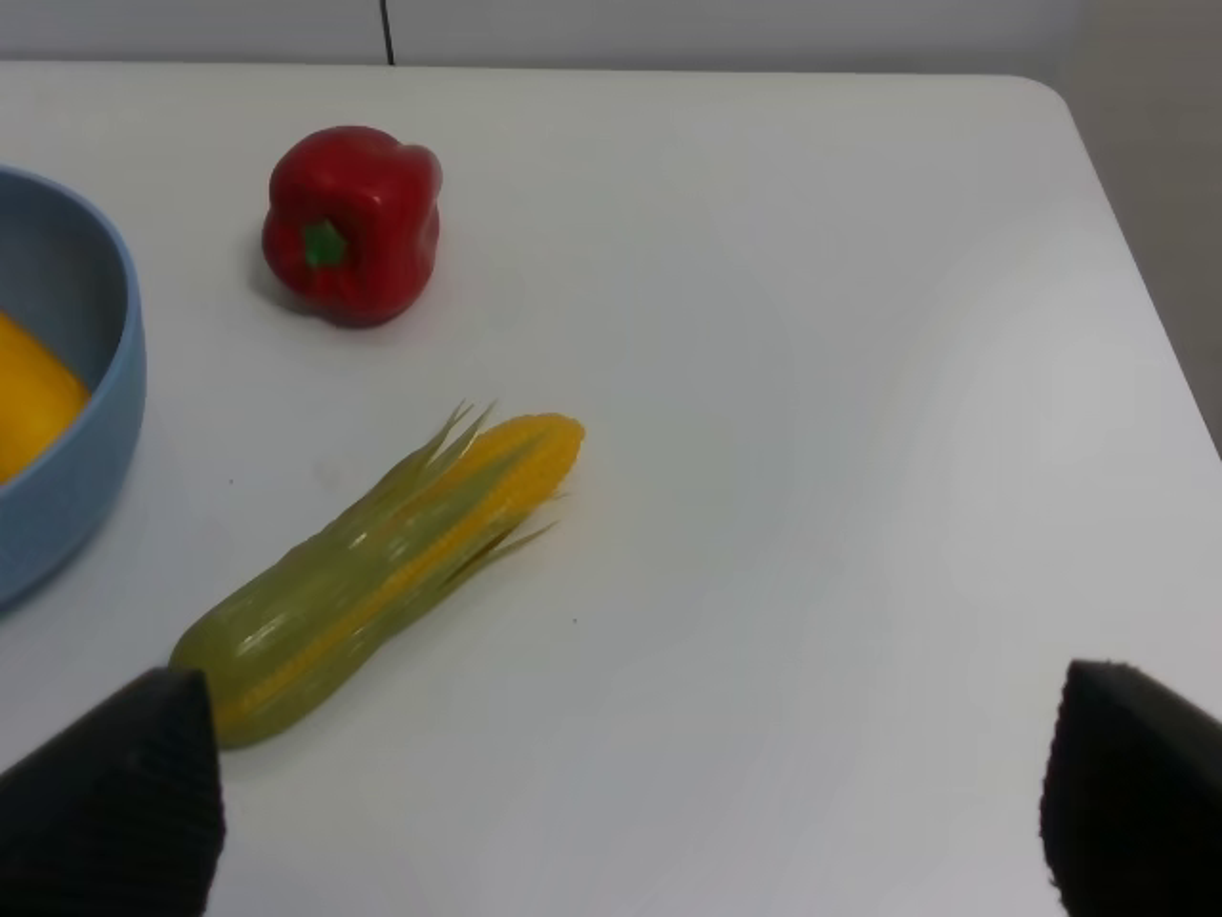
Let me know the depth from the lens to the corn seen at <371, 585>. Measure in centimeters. 41.1 centimeters or so.
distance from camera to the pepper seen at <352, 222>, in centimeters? It's 50.0 centimeters away.
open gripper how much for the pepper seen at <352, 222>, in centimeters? About 7.5 centimeters across.
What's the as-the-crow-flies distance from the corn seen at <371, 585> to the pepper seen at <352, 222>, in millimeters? Roughly 173 millimeters.
